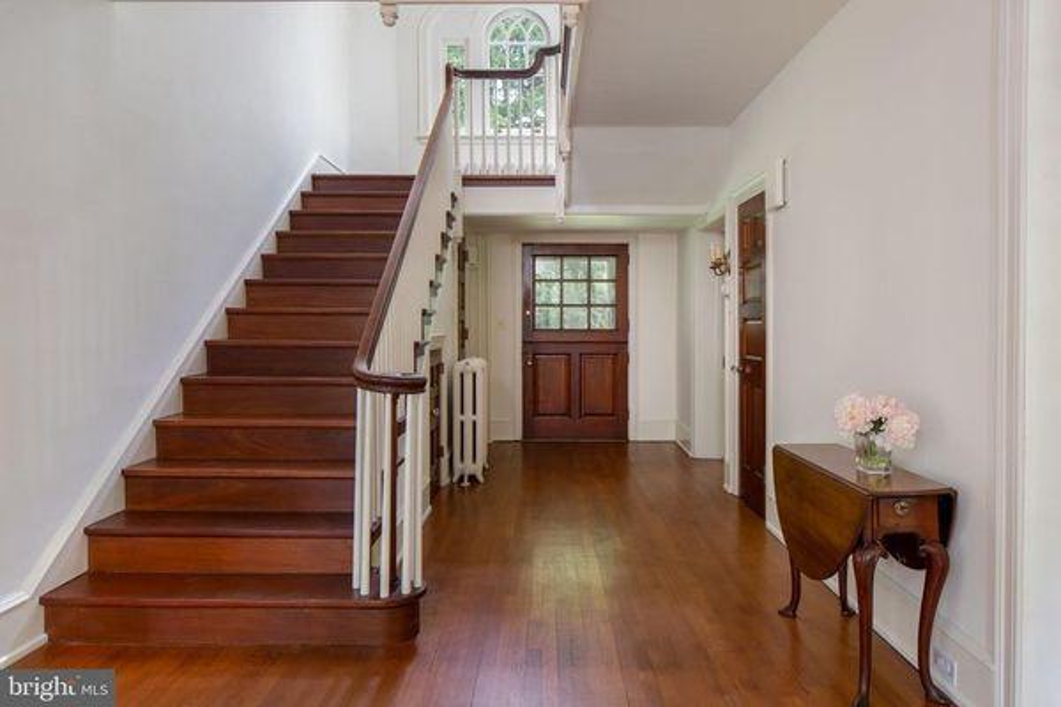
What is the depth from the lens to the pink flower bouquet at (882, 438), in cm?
198.7
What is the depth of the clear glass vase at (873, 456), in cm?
199.9
